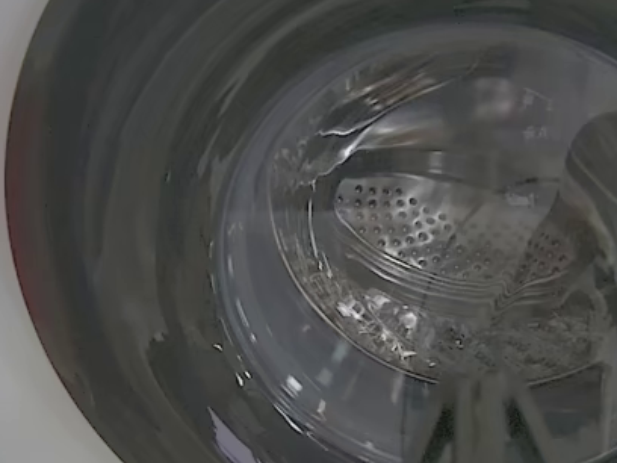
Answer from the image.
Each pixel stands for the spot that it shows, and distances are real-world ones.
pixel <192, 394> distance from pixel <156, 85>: 19.1 cm.
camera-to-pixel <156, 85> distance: 41.4 cm.
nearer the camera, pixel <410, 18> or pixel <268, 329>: Pixel <410, 18>.
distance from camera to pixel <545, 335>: 46.8 cm.
